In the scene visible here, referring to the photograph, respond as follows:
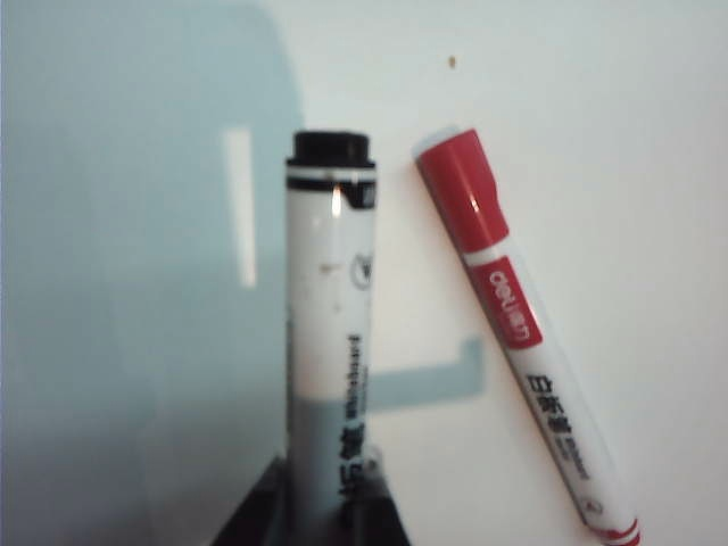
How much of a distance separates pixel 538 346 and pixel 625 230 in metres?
0.053

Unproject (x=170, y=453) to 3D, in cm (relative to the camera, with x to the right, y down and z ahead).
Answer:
(-5.5, 4.8, 14.0)

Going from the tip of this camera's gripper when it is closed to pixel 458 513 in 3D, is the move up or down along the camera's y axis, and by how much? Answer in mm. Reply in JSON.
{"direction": "down", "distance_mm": 38}

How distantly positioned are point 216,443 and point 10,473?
1.97 inches

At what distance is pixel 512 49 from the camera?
15.3cm

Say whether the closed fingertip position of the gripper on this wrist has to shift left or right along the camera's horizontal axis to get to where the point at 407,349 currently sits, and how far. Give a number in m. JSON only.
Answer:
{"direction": "right", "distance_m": 0.019}

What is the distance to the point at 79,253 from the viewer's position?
0.128 meters

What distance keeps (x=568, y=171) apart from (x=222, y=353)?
11.7cm

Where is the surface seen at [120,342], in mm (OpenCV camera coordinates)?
(-65, 18, 133)

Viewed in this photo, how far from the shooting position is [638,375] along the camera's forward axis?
178 mm

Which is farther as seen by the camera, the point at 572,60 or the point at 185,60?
the point at 572,60

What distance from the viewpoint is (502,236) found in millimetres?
144

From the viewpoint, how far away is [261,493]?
8.5cm

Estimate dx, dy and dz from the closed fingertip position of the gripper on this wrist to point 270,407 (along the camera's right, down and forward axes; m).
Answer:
(-0.020, 0.000, 0.051)

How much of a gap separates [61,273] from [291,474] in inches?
3.15

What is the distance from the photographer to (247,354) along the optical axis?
142 millimetres

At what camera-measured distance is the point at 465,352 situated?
0.524ft

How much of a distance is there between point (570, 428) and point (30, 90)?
0.171 meters

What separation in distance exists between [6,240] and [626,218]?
17.7 cm

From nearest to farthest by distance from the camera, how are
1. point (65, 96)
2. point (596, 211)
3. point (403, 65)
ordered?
point (65, 96) → point (403, 65) → point (596, 211)

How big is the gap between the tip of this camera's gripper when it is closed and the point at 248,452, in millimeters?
58

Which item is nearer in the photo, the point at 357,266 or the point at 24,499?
the point at 357,266

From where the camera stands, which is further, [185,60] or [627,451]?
[627,451]

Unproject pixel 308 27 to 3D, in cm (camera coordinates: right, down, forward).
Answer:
(-1.7, -6.5, 13.7)

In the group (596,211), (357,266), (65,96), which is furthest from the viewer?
(596,211)

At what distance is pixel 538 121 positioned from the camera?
0.157m

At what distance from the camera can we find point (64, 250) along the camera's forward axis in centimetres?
12.8
